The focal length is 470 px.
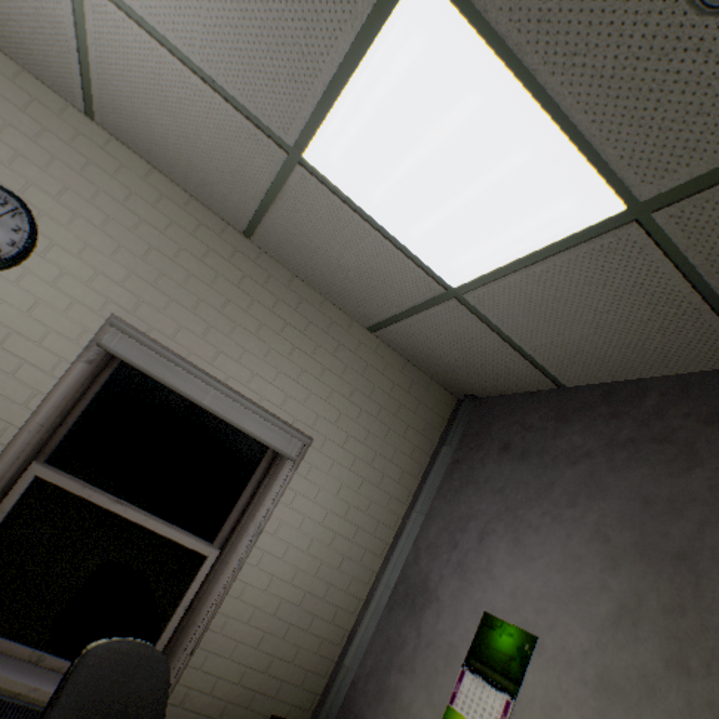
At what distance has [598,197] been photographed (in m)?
1.62

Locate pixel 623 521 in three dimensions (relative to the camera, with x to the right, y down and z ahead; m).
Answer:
(1.12, 0.69, 1.92)

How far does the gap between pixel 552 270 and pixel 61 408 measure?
2.51 m

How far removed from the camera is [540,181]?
1.68m

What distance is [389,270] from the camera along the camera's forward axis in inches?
102

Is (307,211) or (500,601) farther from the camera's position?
(307,211)

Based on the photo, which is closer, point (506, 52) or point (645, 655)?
point (506, 52)

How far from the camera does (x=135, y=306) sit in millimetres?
2741

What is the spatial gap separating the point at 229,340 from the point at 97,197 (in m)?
1.04

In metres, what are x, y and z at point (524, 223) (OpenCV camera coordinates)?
(0.65, -0.52, 1.87)

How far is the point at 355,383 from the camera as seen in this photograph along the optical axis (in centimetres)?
326

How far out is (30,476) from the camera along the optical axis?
2.49 metres

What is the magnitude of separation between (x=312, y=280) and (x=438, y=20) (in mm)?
1846

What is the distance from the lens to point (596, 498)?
82.4 inches

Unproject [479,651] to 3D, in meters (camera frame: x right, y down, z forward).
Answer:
(0.56, 1.35, 2.09)

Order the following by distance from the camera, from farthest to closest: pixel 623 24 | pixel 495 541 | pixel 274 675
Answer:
1. pixel 274 675
2. pixel 495 541
3. pixel 623 24

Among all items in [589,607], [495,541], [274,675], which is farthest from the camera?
[274,675]

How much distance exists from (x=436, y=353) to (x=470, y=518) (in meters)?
1.07

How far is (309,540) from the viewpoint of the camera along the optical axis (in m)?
2.95

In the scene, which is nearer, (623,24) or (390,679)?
(623,24)

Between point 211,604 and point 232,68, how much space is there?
8.64 feet

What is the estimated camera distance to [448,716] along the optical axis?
6.60ft

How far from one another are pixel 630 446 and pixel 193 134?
256 centimetres
